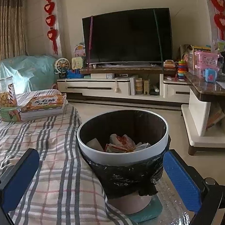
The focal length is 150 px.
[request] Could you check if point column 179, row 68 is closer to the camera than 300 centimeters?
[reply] yes
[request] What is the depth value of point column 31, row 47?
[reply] About 235.3 centimeters.
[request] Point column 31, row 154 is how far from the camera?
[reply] Depth: 8.8 centimeters.
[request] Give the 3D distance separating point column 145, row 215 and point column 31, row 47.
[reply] About 300.6 centimeters apart.
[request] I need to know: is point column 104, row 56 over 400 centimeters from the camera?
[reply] no
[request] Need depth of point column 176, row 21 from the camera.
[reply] Estimated at 148.4 centimeters.
